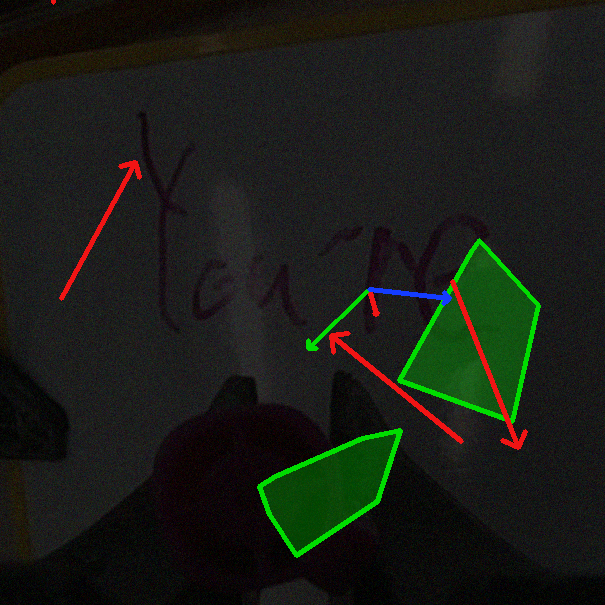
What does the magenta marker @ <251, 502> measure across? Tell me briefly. About 1.7 centimetres.
